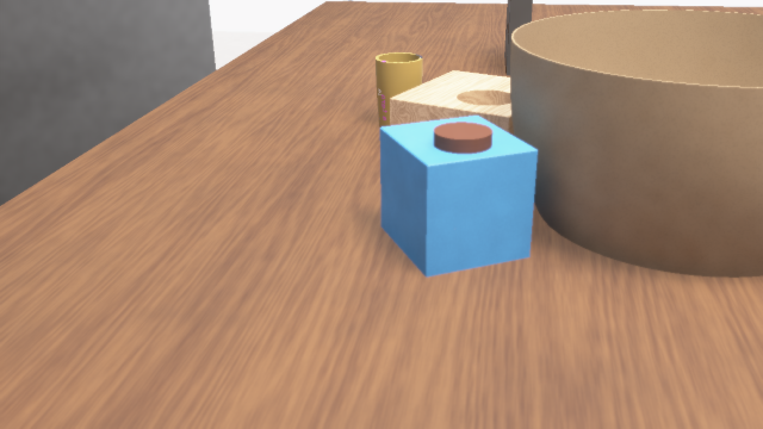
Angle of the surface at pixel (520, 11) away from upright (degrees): 0°
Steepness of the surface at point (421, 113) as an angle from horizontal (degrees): 90°
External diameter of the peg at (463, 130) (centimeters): 2.9 cm
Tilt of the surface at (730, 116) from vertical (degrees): 1°
